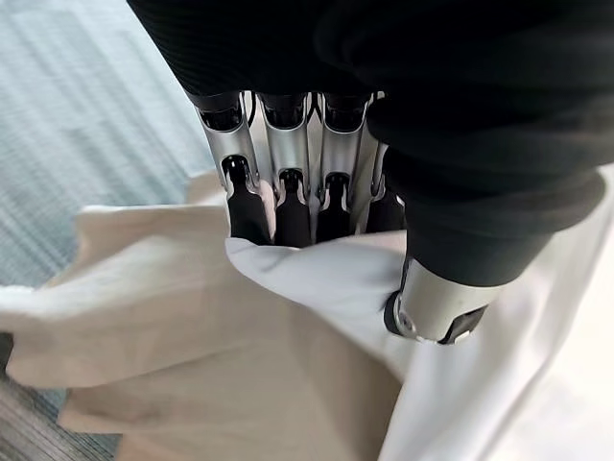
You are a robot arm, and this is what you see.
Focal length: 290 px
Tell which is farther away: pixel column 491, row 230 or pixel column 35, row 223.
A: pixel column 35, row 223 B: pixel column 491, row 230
A

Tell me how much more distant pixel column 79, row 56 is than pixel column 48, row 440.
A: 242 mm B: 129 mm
B

